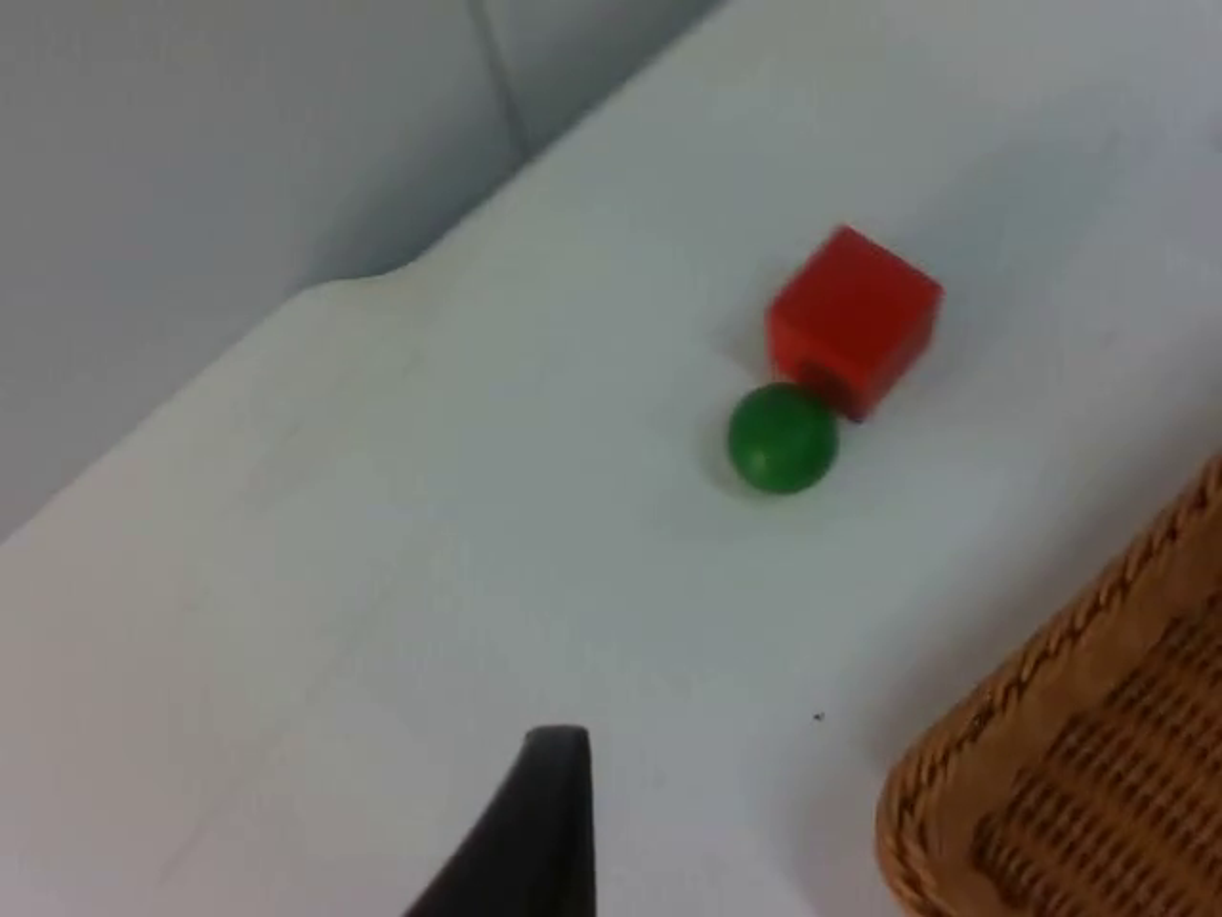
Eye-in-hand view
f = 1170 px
breadth of the green ball (cm)	4.3
